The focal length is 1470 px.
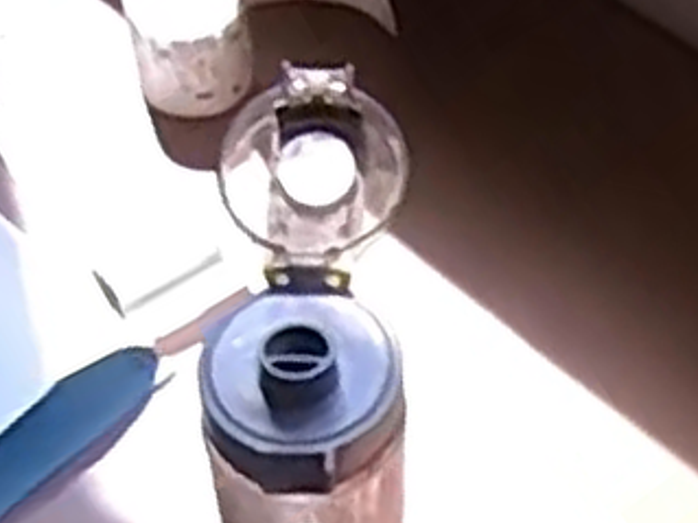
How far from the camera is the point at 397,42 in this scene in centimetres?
88.3

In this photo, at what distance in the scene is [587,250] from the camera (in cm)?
96.2

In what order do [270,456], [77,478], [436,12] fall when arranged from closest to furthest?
[270,456] → [77,478] → [436,12]

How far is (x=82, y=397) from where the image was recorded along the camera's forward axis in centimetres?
69.2

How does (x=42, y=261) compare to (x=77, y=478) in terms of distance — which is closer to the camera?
(x=77, y=478)

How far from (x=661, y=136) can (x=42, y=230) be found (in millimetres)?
382

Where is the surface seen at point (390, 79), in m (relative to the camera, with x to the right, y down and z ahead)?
(0.026, -0.111, 0.900)

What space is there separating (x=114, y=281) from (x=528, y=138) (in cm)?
29.6

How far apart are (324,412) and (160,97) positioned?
1.230ft

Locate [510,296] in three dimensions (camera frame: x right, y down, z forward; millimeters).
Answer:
(109, 24, 990)

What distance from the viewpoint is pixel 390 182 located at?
550 millimetres

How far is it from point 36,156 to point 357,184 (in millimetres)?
298

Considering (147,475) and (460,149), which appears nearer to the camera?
(147,475)

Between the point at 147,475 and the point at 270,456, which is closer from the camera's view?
the point at 270,456

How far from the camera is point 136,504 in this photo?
708mm

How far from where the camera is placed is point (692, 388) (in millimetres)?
982

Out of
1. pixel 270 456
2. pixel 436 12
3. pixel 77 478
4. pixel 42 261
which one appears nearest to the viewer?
pixel 270 456

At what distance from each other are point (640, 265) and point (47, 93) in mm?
392

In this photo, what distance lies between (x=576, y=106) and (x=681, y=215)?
4.06 inches

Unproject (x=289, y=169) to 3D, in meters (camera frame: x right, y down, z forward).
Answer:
(-0.022, -0.034, 0.549)

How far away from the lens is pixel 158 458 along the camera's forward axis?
0.722 metres

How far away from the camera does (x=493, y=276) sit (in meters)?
0.988

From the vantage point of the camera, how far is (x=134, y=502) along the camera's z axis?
2.314 feet
